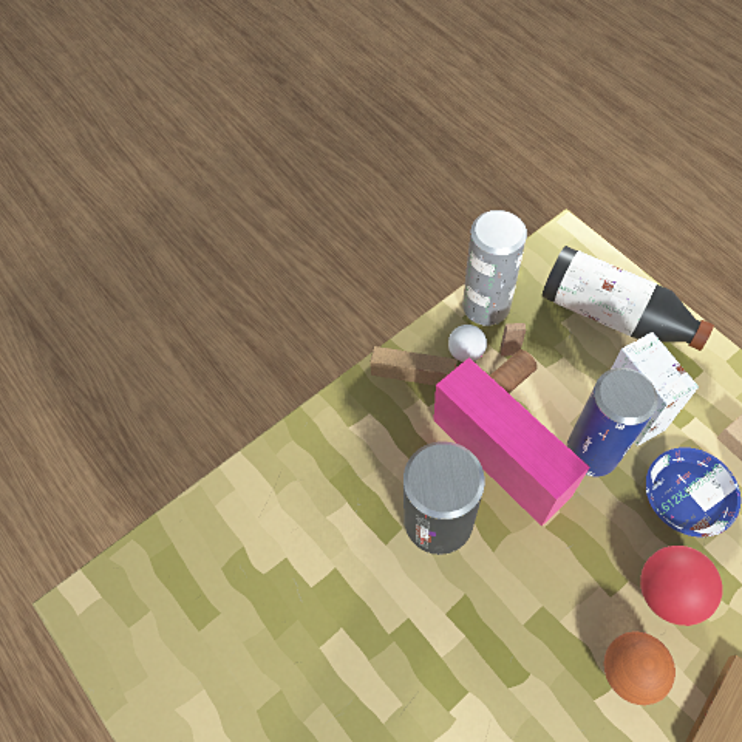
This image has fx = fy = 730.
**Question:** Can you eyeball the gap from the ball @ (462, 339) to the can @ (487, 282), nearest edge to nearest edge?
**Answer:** approx. 1.7 centimetres

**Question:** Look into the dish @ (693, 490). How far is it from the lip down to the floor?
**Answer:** approx. 1.3 centimetres

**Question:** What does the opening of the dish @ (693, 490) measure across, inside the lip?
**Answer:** approx. 8.2 centimetres

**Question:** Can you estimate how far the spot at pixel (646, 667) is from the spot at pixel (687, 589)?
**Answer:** approx. 7.1 centimetres

